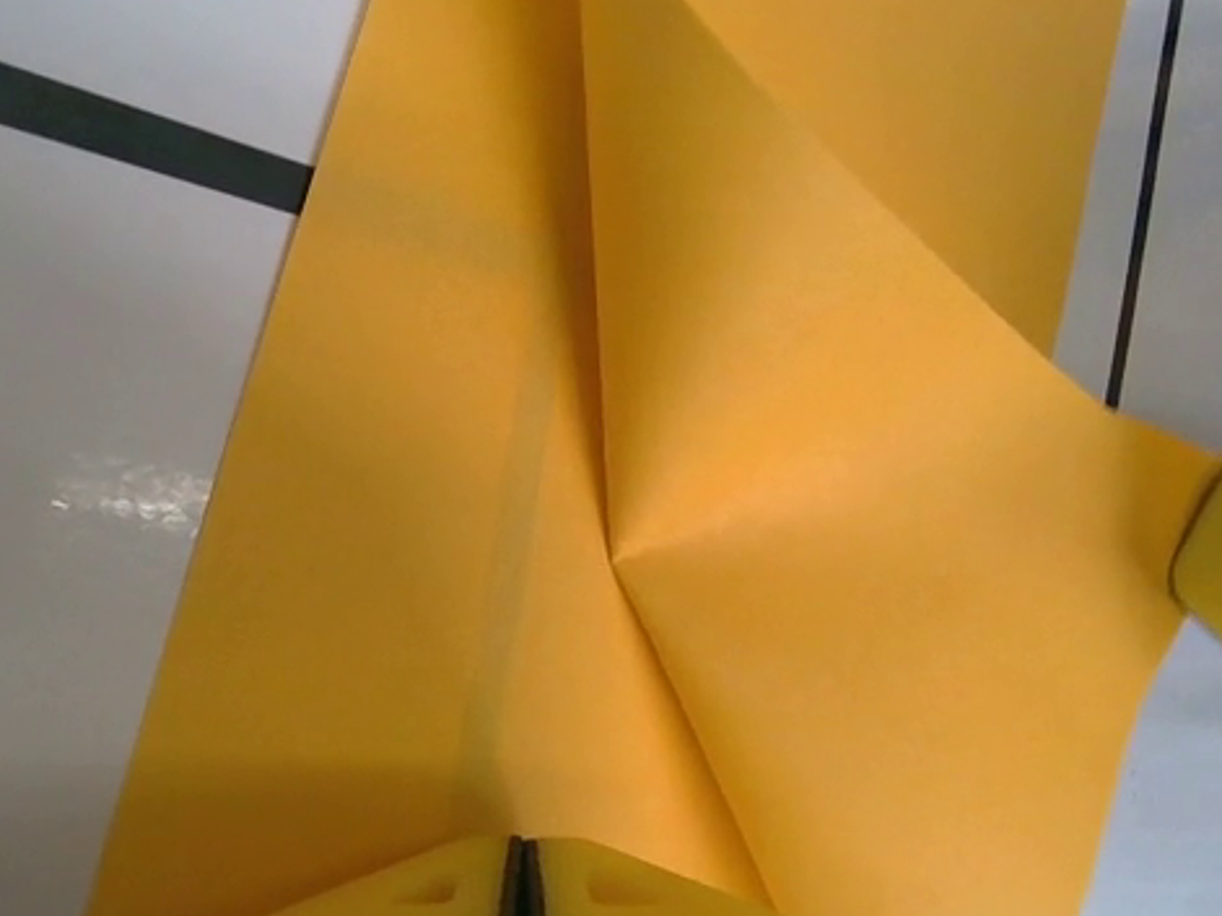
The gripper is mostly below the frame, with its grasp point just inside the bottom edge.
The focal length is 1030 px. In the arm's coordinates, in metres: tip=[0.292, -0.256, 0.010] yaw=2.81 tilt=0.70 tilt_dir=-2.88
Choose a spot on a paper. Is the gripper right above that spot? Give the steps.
Paper: at (673, 517)
Spot straight below the gripper: (508, 872)
Error right in the image ~ 0.014 m
Error up in the image ~ 0.033 m
Image right, in the arm's axes = (cos(yaw), sin(yaw)) = (cos(2.81), sin(2.81)) = (-0.946, 0.326)
Image up, in the arm's axes = (-sin(yaw), cos(yaw)) = (-0.326, -0.946)
Move = error right * image right + error up * image up = 0.014 * (-0.946, 0.326) + 0.033 * (-0.326, -0.946) = (-0.024, -0.027) m
Goal = tip + move = (0.292, -0.256) + (-0.024, -0.027) = (0.268, -0.283) m
Length of the move = sqrt((-0.024)**2 + (-0.027)**2) = 0.036 m
Lined up (within 0.02 m)? 0.036 >= 0.02, so no
